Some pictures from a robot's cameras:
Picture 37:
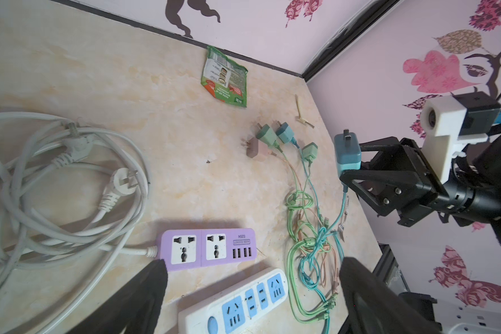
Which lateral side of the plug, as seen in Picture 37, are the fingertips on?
Right
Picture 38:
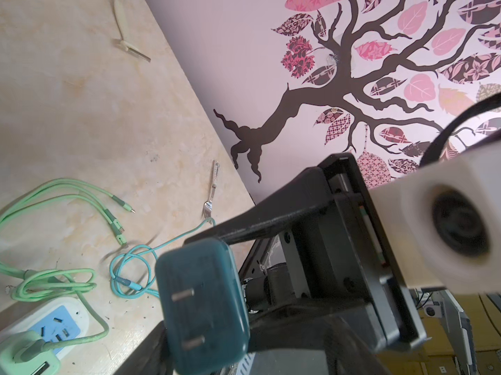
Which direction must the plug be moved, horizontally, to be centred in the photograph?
Right
